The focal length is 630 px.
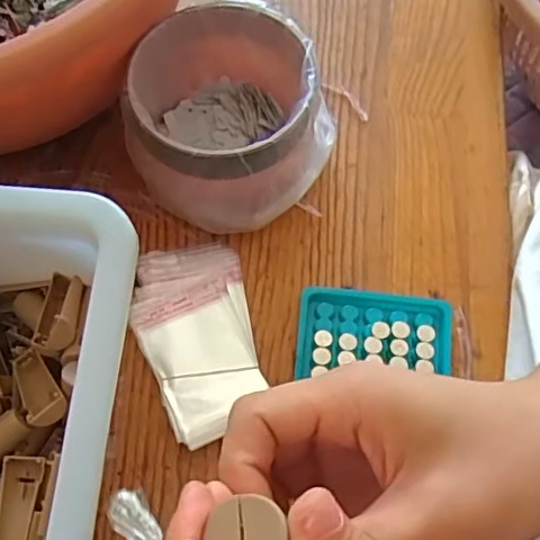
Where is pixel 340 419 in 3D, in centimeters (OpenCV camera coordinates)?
(2.0, 4.5, 18.6)

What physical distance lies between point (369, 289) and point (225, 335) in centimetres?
10.2

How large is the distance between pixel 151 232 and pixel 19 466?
19.7 centimetres

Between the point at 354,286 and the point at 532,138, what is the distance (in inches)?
10.81

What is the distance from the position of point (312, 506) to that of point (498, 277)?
0.326 metres

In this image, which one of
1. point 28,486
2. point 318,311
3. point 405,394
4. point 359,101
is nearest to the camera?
point 405,394

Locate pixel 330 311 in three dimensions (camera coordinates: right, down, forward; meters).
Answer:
(0.037, 0.029, 0.415)

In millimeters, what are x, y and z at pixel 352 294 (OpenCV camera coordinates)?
(51, 18, 419)

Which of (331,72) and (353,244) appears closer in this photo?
(353,244)

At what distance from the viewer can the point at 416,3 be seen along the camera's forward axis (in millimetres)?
535

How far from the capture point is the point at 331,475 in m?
0.215

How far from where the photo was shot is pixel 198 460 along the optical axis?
370 millimetres

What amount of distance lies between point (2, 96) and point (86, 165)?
10.5 centimetres

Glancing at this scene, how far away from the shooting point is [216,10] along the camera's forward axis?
0.417 metres

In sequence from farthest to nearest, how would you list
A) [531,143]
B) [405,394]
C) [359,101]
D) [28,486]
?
[531,143], [359,101], [28,486], [405,394]

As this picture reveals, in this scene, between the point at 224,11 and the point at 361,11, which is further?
the point at 361,11

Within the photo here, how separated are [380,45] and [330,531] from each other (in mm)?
440

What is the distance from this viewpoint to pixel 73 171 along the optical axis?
453 millimetres

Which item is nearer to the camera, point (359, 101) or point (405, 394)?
point (405, 394)

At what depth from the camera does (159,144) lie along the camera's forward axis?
1.230ft

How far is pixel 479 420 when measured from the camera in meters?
0.188

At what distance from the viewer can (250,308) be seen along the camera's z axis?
419mm

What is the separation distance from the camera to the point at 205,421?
36.9 centimetres
